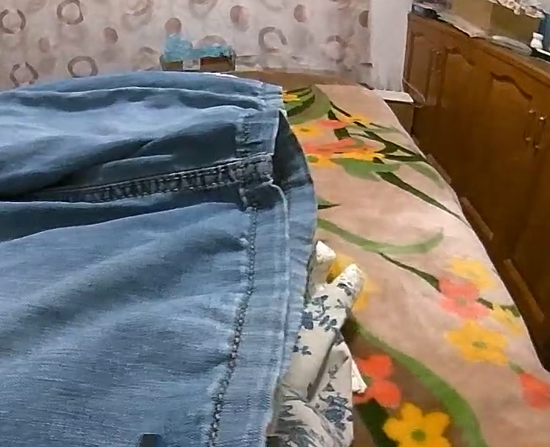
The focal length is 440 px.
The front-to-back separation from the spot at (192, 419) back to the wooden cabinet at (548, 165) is 965 mm.
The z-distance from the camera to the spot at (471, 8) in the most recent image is 1436 mm.
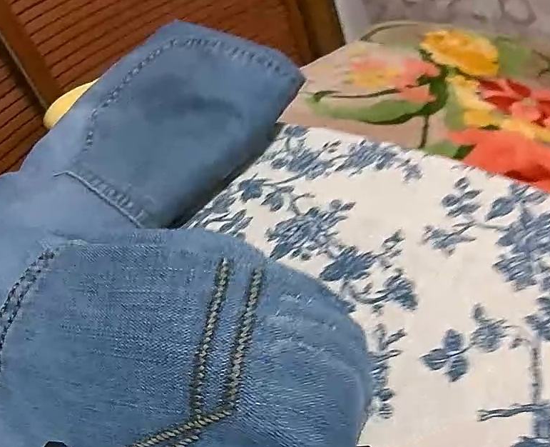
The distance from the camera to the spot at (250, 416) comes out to 104 mm.
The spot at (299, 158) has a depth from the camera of 247 mm.
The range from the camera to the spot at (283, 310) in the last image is 120 mm.
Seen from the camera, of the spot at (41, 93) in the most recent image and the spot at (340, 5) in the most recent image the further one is the spot at (340, 5) in the most recent image.
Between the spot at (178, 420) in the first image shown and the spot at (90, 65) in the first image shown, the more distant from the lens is the spot at (90, 65) in the first image shown.
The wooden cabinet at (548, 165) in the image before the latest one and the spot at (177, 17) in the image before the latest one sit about 1583 mm from each other.
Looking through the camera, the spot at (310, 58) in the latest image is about 1191 mm away.
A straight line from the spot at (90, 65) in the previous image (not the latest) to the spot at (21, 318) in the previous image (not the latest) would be 2118 mm long.
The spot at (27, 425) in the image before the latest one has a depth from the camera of 104 mm.
